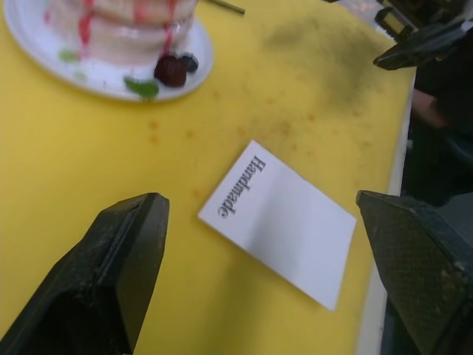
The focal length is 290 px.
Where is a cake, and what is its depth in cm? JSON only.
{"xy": [117, 31], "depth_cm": 14.7}
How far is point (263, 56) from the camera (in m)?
0.253
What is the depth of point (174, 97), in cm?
18.1
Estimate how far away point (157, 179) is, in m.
0.148
